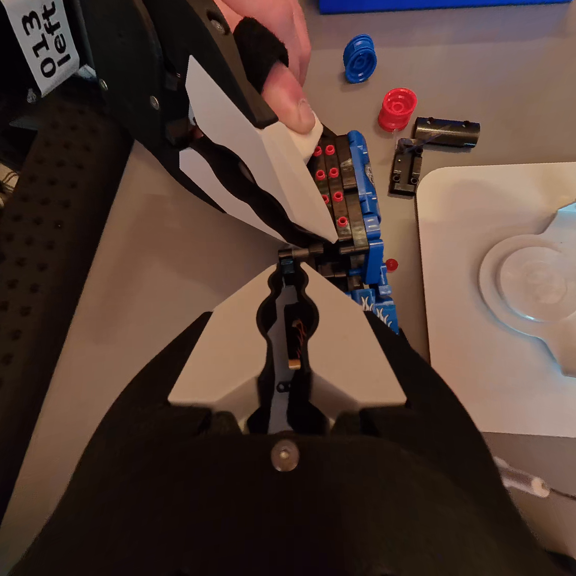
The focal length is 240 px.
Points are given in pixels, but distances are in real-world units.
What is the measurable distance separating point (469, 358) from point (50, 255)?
38.7cm

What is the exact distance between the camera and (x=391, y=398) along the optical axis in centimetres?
6.4

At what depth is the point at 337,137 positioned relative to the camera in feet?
0.49

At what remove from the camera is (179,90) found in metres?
0.12

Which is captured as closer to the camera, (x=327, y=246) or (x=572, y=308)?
(x=327, y=246)

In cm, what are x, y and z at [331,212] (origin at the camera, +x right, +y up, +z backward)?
(2.6, 4.5, -14.3)

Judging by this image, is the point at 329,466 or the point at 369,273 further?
the point at 369,273

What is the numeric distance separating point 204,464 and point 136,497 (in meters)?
0.01

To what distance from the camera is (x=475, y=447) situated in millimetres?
55

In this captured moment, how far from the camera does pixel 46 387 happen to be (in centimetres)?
22.5

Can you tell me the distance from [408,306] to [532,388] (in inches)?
4.21

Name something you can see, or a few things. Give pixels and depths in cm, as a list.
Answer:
- white tray [467,389]: 19.1 cm
- blue wheel hub [360,59]: 24.9 cm
- red wheel hub [397,109]: 23.7 cm

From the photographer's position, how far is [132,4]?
0.10m

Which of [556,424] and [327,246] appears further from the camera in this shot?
[556,424]

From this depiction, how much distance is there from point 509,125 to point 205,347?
34.0 cm

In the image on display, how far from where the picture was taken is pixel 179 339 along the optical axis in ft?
0.27

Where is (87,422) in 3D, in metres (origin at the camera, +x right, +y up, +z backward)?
(-0.180, -0.121, -0.217)

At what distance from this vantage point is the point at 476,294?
20.5 cm
